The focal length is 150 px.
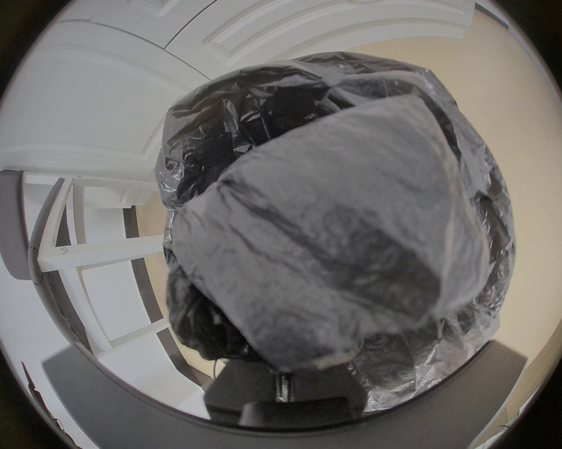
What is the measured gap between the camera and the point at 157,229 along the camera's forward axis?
0.626 metres

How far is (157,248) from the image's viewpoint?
0.248 meters

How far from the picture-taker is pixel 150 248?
0.234 metres

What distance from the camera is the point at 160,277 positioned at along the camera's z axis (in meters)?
0.658

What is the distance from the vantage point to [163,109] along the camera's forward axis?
25.6 centimetres

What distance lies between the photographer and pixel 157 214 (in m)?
0.614

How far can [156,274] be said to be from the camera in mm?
680
